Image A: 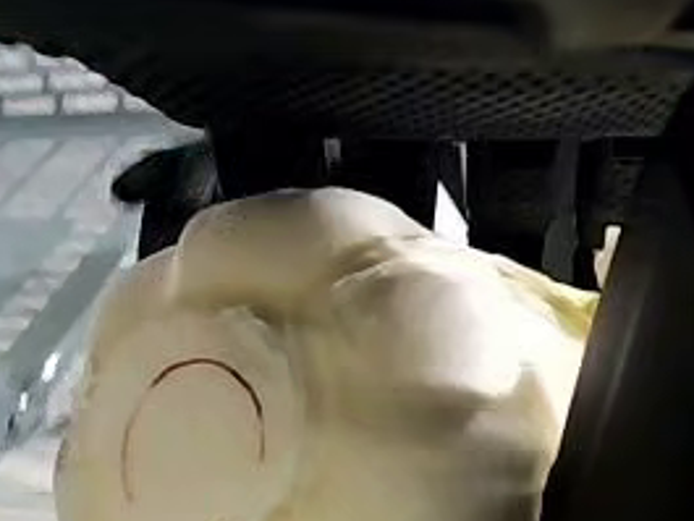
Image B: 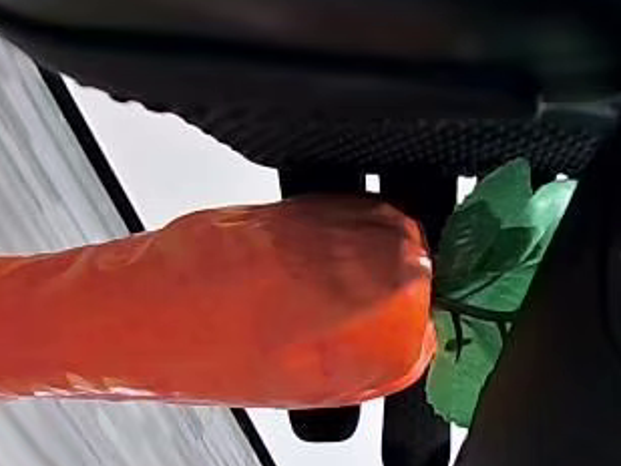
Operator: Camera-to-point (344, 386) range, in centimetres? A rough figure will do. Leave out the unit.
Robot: 11
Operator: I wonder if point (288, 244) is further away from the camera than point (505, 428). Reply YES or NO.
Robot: YES
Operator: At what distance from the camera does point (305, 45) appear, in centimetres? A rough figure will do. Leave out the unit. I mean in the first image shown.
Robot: 7
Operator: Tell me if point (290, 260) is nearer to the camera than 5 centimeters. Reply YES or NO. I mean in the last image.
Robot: NO
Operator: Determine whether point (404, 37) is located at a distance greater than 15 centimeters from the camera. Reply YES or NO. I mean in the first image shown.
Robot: NO
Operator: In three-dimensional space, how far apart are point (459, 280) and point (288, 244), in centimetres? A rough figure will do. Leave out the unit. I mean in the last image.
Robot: 3
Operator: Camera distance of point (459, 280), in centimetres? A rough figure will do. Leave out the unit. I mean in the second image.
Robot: 10
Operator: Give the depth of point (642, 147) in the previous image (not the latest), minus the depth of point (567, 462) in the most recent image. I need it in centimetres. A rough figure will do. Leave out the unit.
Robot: 3
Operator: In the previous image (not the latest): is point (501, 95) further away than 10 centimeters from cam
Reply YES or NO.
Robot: NO
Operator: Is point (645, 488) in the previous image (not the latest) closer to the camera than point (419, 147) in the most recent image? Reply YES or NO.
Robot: YES
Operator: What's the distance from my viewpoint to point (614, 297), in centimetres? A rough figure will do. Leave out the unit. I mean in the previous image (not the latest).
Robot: 6
